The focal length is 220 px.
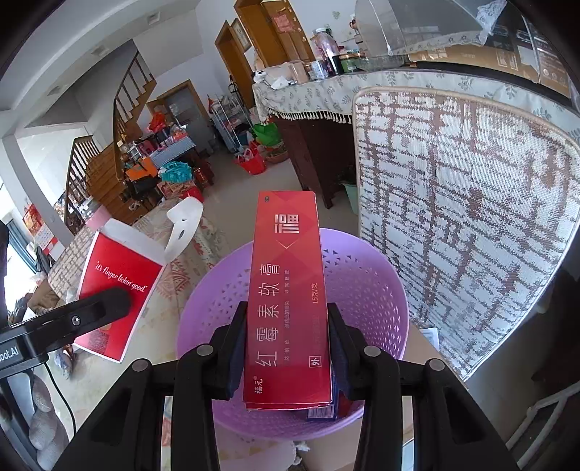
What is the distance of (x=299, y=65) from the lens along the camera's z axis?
0.873 metres

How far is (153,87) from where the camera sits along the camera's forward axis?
3.150 metres

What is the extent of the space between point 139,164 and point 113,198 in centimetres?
120.9

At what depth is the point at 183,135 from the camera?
2.428m

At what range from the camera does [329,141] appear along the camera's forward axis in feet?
4.186

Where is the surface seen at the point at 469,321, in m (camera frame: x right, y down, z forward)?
(0.319, 0.125, 0.274)

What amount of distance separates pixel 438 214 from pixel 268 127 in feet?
9.320

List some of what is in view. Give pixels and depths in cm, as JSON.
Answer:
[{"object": "long red ointment box", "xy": [286, 271], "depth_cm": 11.9}, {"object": "purple perforated basket", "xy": [369, 290], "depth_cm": 23.4}]

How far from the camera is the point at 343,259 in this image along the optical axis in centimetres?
24.7

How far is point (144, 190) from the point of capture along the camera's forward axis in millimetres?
2270

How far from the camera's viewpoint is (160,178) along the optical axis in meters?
2.301

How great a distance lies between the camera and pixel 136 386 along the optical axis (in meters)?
0.052

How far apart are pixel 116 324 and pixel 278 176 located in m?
2.338

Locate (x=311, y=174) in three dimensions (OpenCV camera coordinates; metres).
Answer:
(0.176, -0.527, 1.494)

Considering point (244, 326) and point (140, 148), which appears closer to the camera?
point (244, 326)

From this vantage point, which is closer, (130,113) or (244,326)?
(244,326)

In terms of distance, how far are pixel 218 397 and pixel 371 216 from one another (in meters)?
0.449

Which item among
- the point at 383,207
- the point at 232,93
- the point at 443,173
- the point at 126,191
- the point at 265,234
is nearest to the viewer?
the point at 265,234
